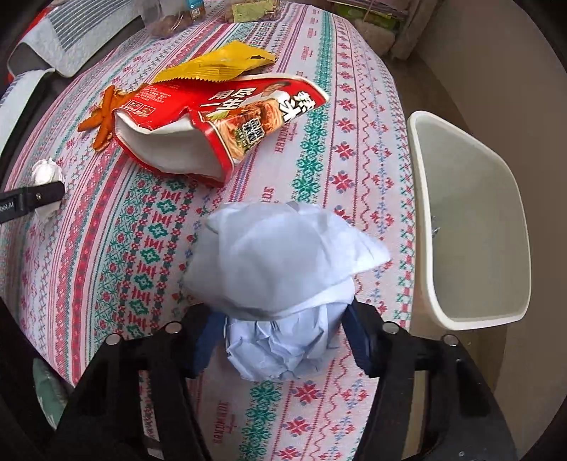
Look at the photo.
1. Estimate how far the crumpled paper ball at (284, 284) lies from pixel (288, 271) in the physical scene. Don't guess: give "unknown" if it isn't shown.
0.5 centimeters
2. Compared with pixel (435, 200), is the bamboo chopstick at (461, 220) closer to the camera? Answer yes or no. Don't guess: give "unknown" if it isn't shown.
unknown
